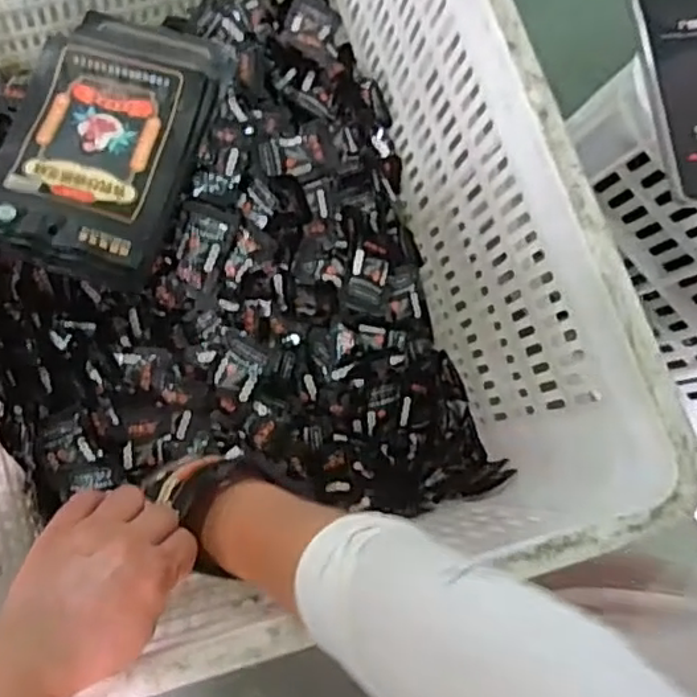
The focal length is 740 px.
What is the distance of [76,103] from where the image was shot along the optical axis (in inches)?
22.78

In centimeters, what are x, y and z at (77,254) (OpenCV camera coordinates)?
(-20.2, -7.0, 51.8)

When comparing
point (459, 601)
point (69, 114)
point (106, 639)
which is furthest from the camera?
point (69, 114)

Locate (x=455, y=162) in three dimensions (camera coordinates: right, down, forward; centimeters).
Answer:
(7.6, -14.4, 58.9)

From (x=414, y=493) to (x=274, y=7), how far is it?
0.48 metres

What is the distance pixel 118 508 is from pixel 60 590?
5.3 cm

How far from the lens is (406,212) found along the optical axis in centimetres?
68.1

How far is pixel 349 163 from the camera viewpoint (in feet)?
2.27

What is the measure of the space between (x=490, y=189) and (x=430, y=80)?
0.11 m

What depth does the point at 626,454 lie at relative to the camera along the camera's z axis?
489 mm

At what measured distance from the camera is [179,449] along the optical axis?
0.61m

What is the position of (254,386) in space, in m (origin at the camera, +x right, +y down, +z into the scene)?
(-0.082, 0.031, 0.613)

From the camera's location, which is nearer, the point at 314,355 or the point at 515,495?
the point at 515,495

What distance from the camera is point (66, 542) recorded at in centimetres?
35.8

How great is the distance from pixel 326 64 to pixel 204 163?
174mm

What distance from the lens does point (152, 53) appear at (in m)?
0.60

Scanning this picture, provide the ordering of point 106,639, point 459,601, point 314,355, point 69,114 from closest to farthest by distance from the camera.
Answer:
1. point 459,601
2. point 106,639
3. point 69,114
4. point 314,355

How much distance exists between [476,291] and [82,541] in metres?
0.38

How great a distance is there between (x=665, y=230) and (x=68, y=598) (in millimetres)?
507

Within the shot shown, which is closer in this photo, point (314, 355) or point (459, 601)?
point (459, 601)

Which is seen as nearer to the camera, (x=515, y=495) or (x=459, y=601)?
(x=459, y=601)

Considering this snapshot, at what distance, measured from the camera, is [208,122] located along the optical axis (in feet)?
2.01

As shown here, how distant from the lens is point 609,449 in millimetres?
510
